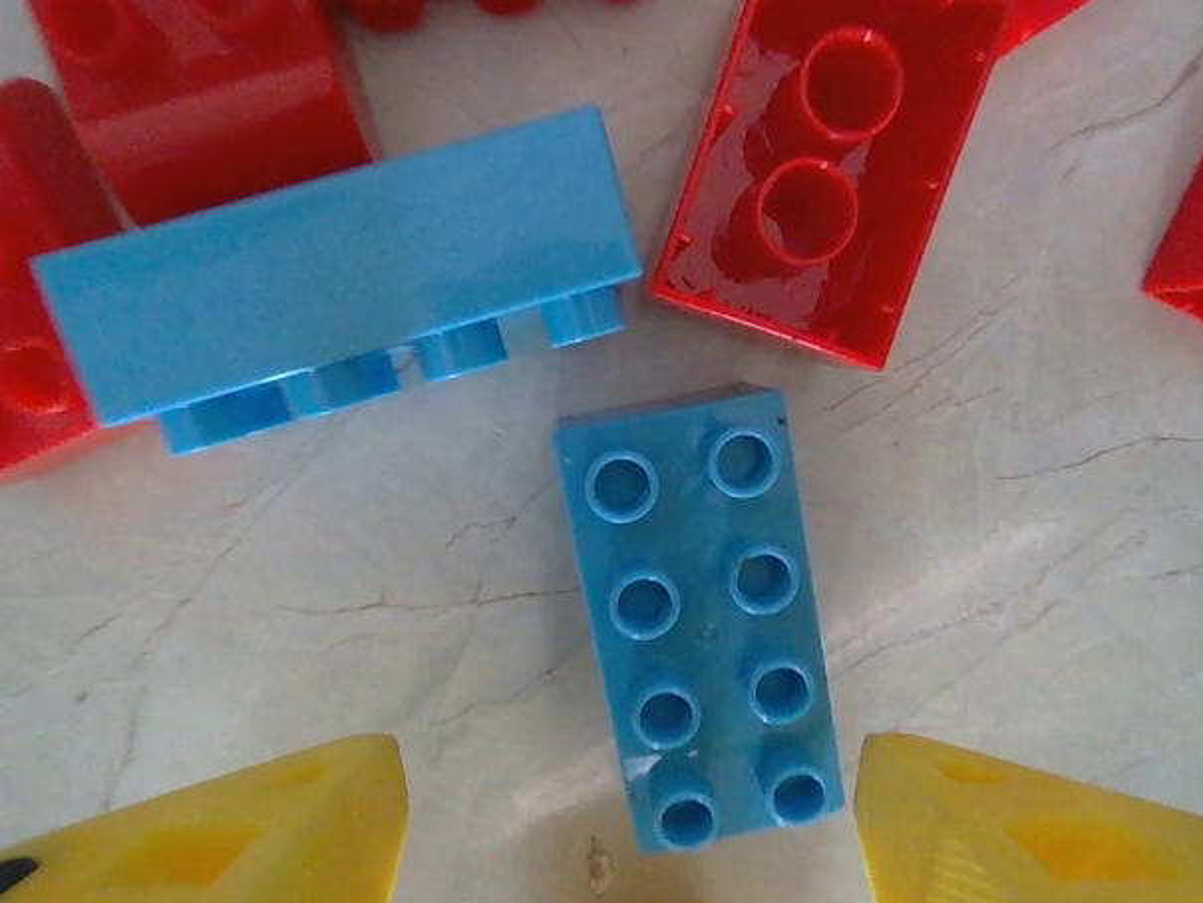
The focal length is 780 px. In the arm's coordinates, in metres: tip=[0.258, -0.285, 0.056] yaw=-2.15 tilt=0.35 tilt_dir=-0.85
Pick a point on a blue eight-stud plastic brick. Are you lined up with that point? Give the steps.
Blue eight-stud plastic brick: at (700, 617)
Going straight down, the gripper lands at: (620, 725)
Offset right in the picture ~ 0.012 m
Offset up in the picture ~ 0.015 m
Picture right, in the arm's axes = (cos(yaw), sin(yaw)) = (cos(-2.15), sin(-2.15)) = (-0.547, -0.837)
Picture up, in the arm's axes = (-sin(yaw), cos(yaw)) = (0.837, -0.547)
Move = offset right * picture right + offset up * picture up = 0.012 * (-0.547, -0.837) + 0.015 * (0.837, -0.547) = (0.006, -0.018) m
Goal = tip + move = (0.258, -0.285) + (0.006, -0.018) = (0.264, -0.303) m
Distance to move = sqrt(0.006**2 + (-0.018)**2) = 0.019 m
Lined up (within 0.02 m)? 0.019 < 0.02, so yes
